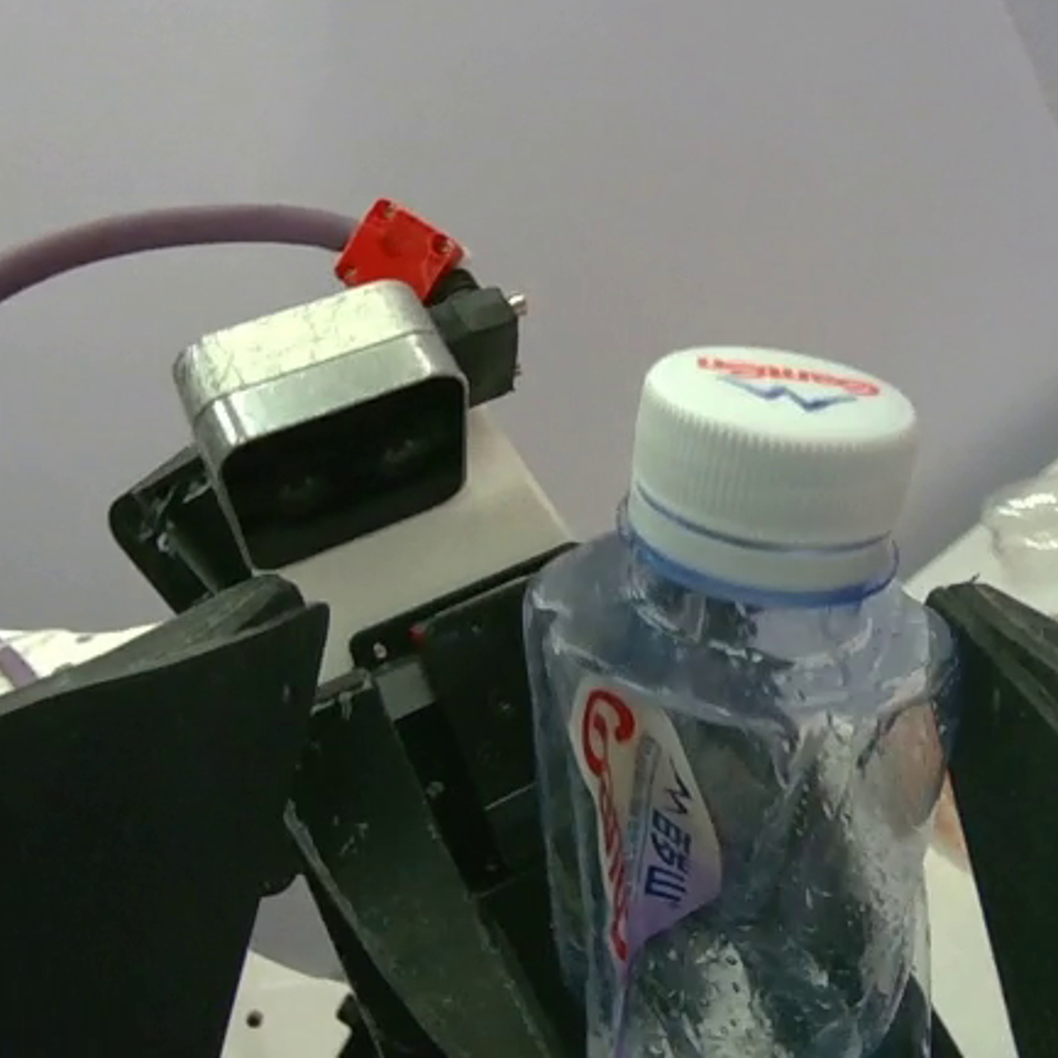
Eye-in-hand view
Q: Sweeping sideways from the photo's centre, which direction gets you to the edge without ever passing the white cap located at [773, 433], left or right?
A: Left
Q: Does hugging the left side of the frame give more or less clearance from the white cap located at [773, 433] than hugging the right side?
A: More
